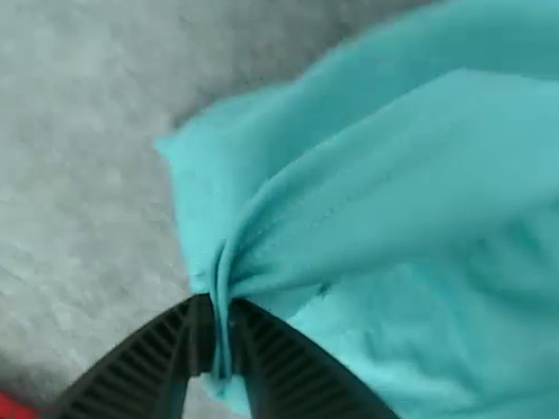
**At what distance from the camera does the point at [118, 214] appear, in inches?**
~9.4 in

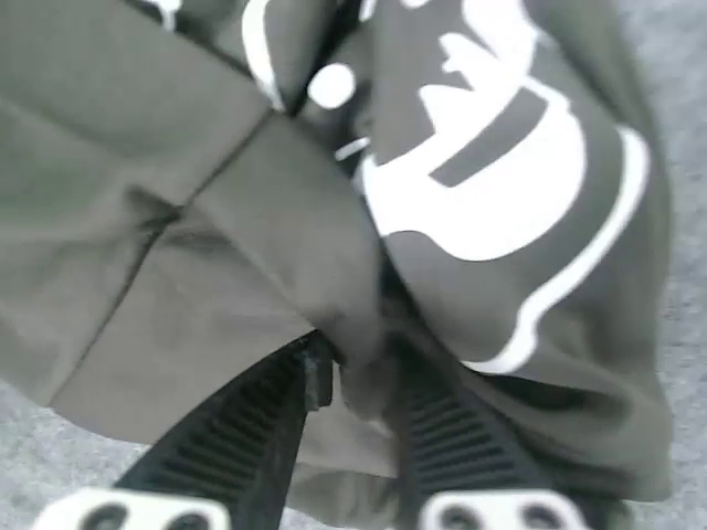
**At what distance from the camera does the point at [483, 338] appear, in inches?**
~4.5 in

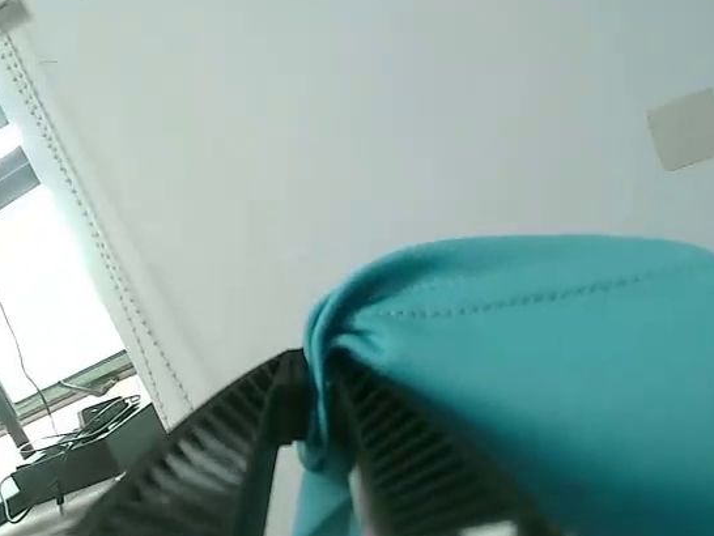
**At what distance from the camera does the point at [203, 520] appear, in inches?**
~3.2 in

